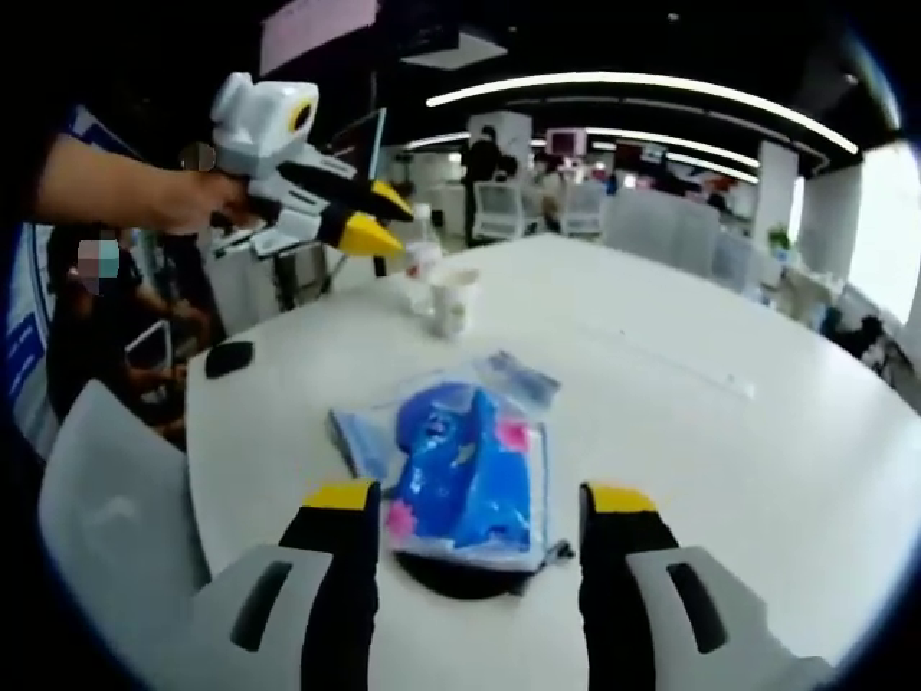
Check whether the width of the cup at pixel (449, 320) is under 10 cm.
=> Yep.
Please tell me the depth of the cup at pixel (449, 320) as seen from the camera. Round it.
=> Around 42 cm.
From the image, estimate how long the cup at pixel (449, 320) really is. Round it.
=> Around 10 cm.
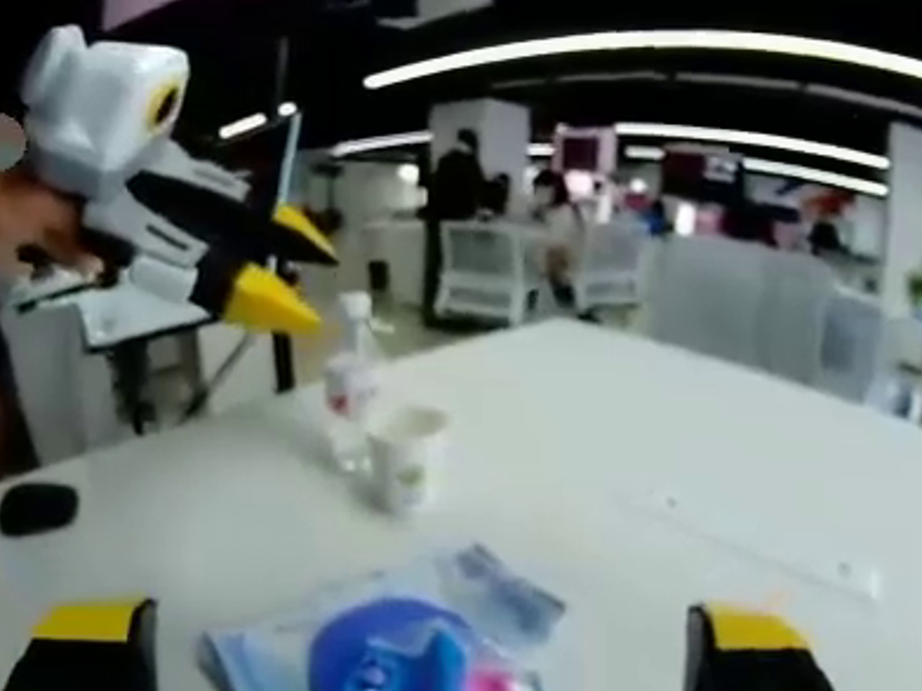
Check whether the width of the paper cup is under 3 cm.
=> Nope.
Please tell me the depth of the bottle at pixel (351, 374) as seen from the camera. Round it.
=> Around 47 cm.
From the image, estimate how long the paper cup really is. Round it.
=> Around 10 cm.
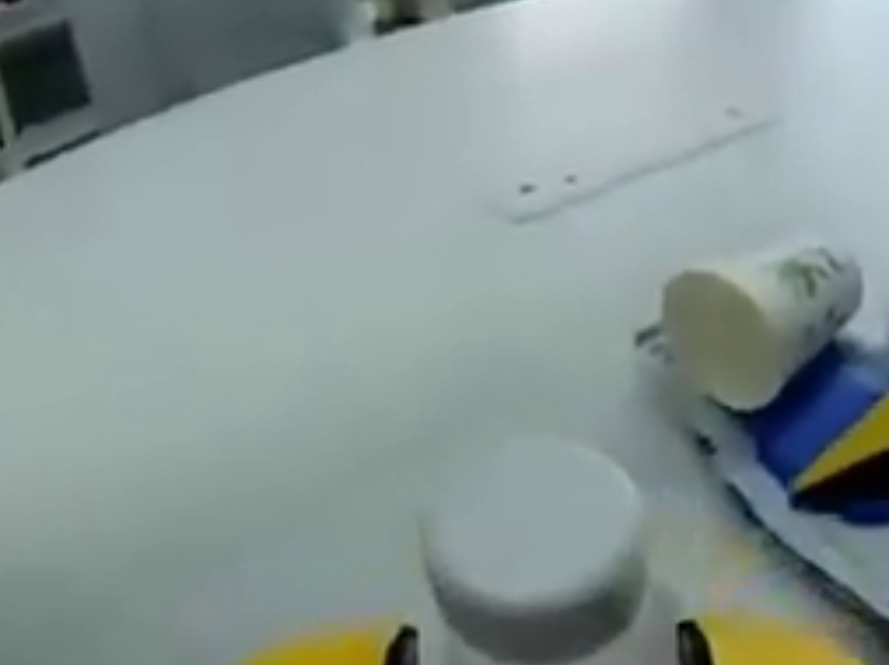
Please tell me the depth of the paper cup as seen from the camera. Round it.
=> Around 31 cm.
